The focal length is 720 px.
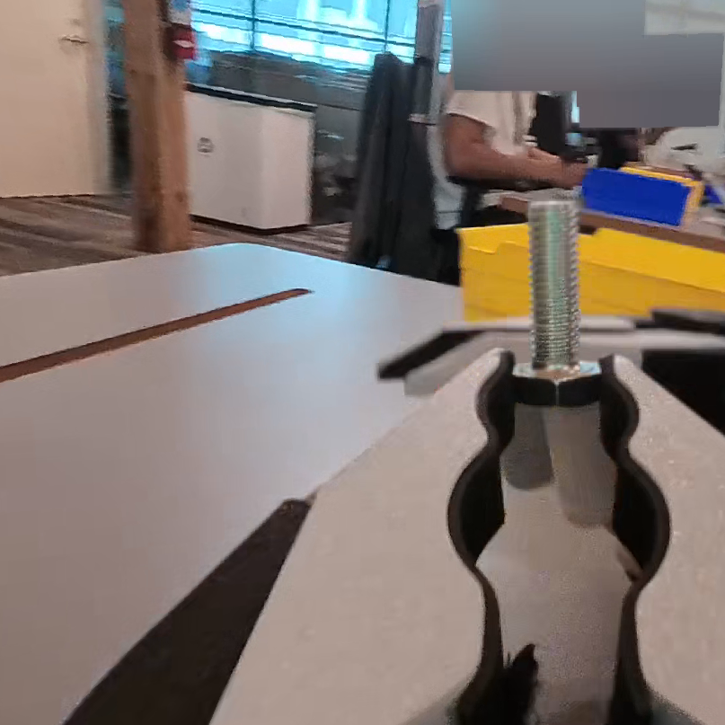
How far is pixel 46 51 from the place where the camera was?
4943 mm

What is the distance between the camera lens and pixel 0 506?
33.3 centimetres

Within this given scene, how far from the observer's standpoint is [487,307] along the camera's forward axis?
19.99 inches

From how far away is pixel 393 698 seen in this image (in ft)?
0.225

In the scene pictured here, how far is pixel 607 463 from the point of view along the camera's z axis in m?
0.134
